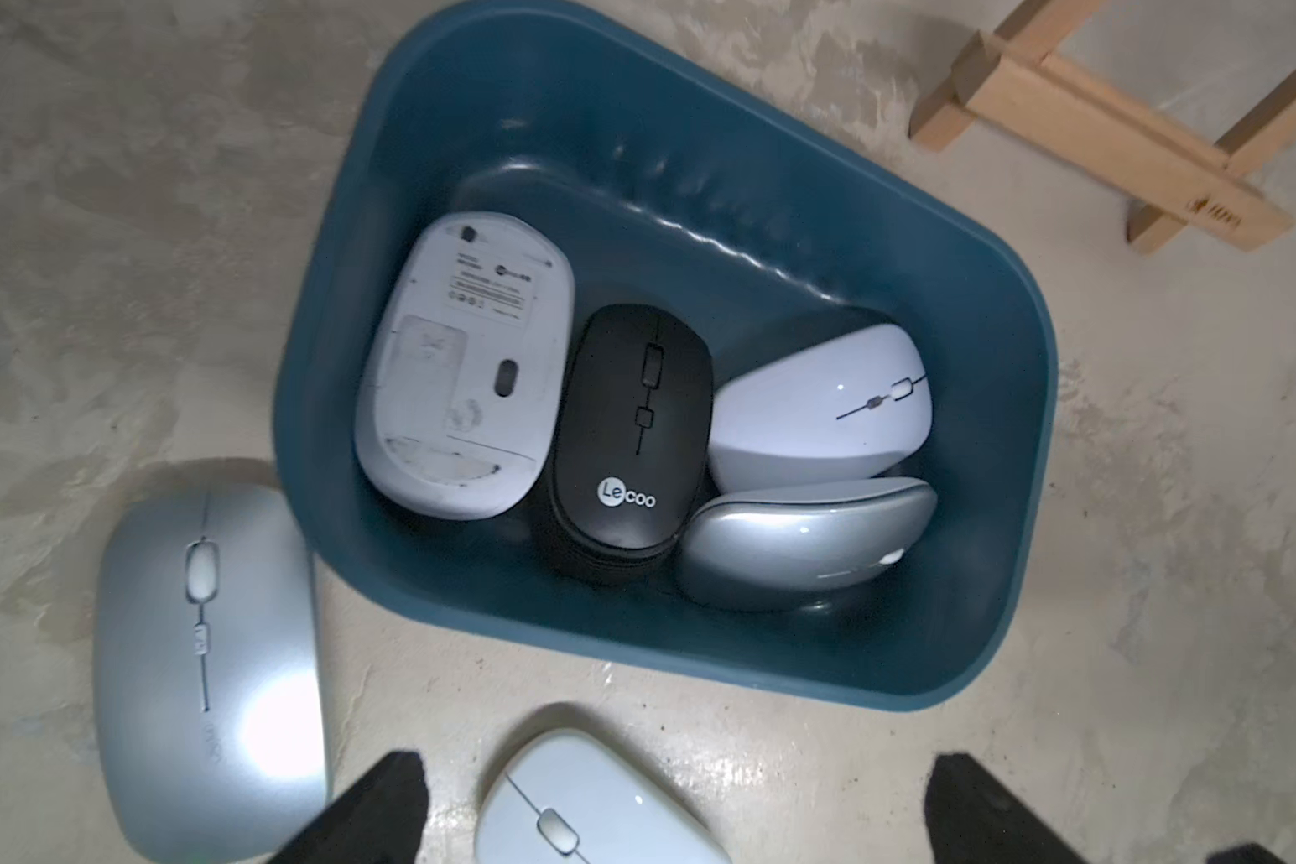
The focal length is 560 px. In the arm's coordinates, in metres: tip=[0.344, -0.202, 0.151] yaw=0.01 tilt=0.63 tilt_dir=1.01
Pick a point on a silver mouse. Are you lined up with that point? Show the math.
Silver mouse: at (200, 668)
Going straight down, the gripper lands at: (594, 662)
Offset right in the picture ~ -0.104 m
Offset up in the picture ~ -0.001 m
Picture right, in the arm's axes = (cos(yaw), sin(yaw)) = (cos(0.01), sin(0.01)) = (1.000, 0.010)
Picture up, in the arm's axes = (-sin(yaw), cos(yaw)) = (-0.010, 1.000)
Move = offset right * picture right + offset up * picture up = -0.104 * (1.000, 0.010) + (-0.001) * (-0.010, 1.000) = (-0.104, -0.002) m
Target = tip + move = (0.344, -0.202) + (-0.104, -0.002) = (0.240, -0.204) m
Distance to move = sqrt((-0.104)**2 + (-0.002)**2) = 0.104 m
Lined up (within 0.02 m)? 0.104 >= 0.02, so no
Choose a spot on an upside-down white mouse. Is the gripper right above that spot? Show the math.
Upside-down white mouse: at (463, 362)
Going straight down, the gripper lands at: (594, 662)
Offset right in the picture ~ -0.035 m
Offset up in the picture ~ 0.082 m
Picture right, in the arm's axes = (cos(yaw), sin(yaw)) = (cos(0.01), sin(0.01)) = (1.000, 0.010)
Picture up, in the arm's axes = (-sin(yaw), cos(yaw)) = (-0.010, 1.000)
Move = offset right * picture right + offset up * picture up = -0.035 * (1.000, 0.010) + 0.082 * (-0.010, 1.000) = (-0.036, 0.082) m
Target = tip + move = (0.344, -0.202) + (-0.036, 0.082) = (0.308, -0.120) m
Distance to move = sqrt((-0.036)**2 + 0.082**2) = 0.090 m
Lined up (within 0.02 m)? 0.090 >= 0.02, so no
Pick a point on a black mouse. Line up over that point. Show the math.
Black mouse: at (633, 423)
Going straight down, the gripper lands at: (594, 662)
Offset right in the picture ~ 0.020 m
Offset up in the picture ~ 0.068 m
Picture right, in the arm's axes = (cos(yaw), sin(yaw)) = (cos(0.01), sin(0.01)) = (1.000, 0.010)
Picture up, in the arm's axes = (-sin(yaw), cos(yaw)) = (-0.010, 1.000)
Move = offset right * picture right + offset up * picture up = 0.020 * (1.000, 0.010) + 0.068 * (-0.010, 1.000) = (0.019, 0.068) m
Target = tip + move = (0.344, -0.202) + (0.019, 0.068) = (0.363, -0.134) m
Distance to move = sqrt(0.019**2 + 0.068**2) = 0.071 m
Lined up before the move (within 0.02 m)? 0.071 >= 0.02, so no
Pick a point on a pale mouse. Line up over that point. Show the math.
Pale mouse: at (821, 408)
Going straight down, the gripper lands at: (594, 662)
Offset right in the picture ~ 0.097 m
Offset up in the picture ~ 0.075 m
Picture right, in the arm's axes = (cos(yaw), sin(yaw)) = (cos(0.01), sin(0.01)) = (1.000, 0.010)
Picture up, in the arm's axes = (-sin(yaw), cos(yaw)) = (-0.010, 1.000)
Move = offset right * picture right + offset up * picture up = 0.097 * (1.000, 0.010) + 0.075 * (-0.010, 1.000) = (0.096, 0.076) m
Target = tip + move = (0.344, -0.202) + (0.096, 0.076) = (0.440, -0.126) m
Distance to move = sqrt(0.096**2 + 0.076**2) = 0.122 m
Lined up before the move (within 0.02 m)? 0.122 >= 0.02, so no
